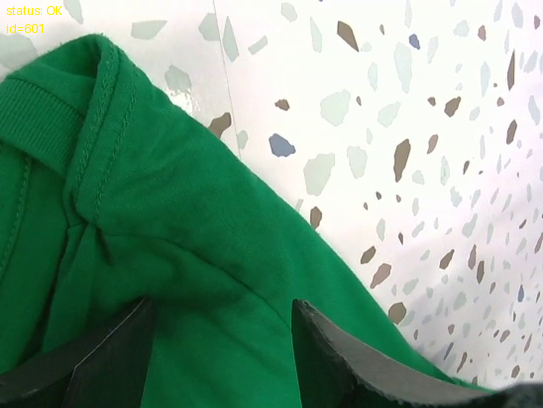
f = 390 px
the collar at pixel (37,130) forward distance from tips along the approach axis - 1.7 centimeters
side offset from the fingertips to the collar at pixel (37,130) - left 5.1 centimeters
